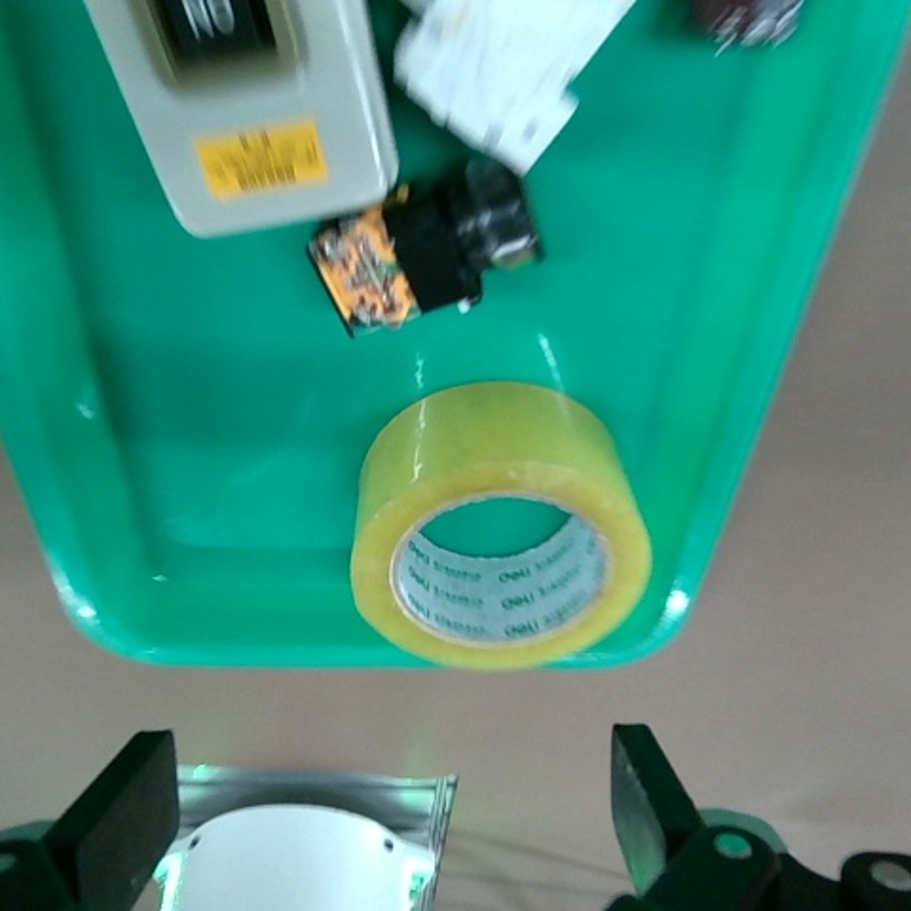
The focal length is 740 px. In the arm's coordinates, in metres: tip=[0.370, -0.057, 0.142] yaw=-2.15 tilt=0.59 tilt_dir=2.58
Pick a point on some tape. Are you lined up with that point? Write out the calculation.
Tape: at (501, 526)
Spot straight below the gripper: (408, 387)
Error right in the picture ≈ 0.039 m
Error up in the picture ≈ -0.074 m
Picture right, in the arm's axes = (cos(yaw), sin(yaw)) = (cos(-2.15), sin(-2.15)) = (-0.547, -0.837)
Picture up, in the arm's axes = (-sin(yaw), cos(yaw)) = (0.837, -0.547)
Move = error right × picture right + error up × picture up = 0.039 × (-0.547, -0.837) + (-0.074) × (0.837, -0.547) = (-0.083, 0.008) m
Target = tip + move = (0.370, -0.057) + (-0.083, 0.008) = (0.287, -0.049) m
Length of the move = √((-0.083)² + 0.008²) = 0.083 m
Lined up (within 0.02 m)? 0.083 ≥ 0.02, so no
